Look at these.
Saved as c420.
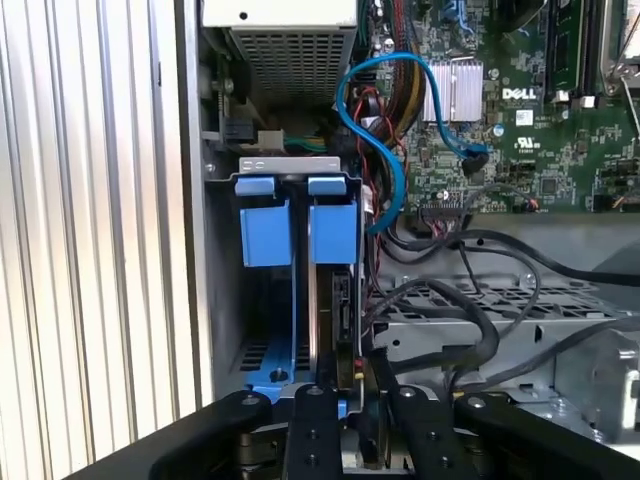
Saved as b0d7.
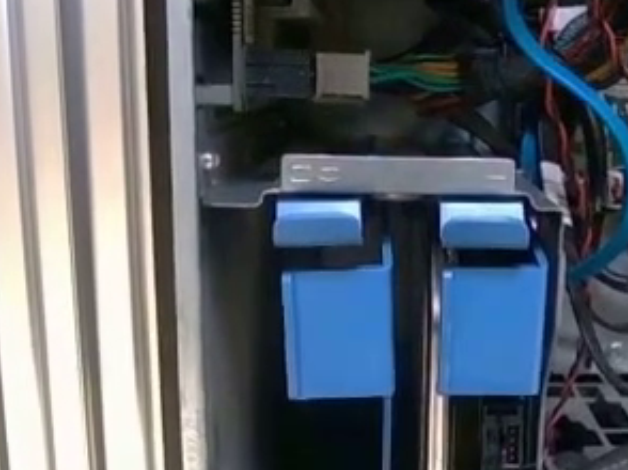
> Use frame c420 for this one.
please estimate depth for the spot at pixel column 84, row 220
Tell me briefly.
Its depth is about 324 mm.
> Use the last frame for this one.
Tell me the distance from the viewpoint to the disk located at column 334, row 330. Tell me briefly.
167 mm, roughly.
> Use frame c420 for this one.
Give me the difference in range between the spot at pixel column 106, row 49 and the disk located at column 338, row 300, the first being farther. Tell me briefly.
123 mm.
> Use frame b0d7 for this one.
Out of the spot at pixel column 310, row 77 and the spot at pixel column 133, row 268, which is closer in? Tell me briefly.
That's the spot at pixel column 310, row 77.
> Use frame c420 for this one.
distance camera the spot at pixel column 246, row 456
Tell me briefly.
Somewhere near 95 mm.
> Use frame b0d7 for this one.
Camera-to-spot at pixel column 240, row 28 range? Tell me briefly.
Looks like 169 mm.
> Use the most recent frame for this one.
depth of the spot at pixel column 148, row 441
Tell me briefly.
It's about 338 mm away.
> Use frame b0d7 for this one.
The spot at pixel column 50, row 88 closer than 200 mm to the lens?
No
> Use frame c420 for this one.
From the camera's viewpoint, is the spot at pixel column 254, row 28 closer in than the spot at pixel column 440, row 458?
No
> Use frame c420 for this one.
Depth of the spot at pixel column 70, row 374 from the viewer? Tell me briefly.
I'd say 339 mm.
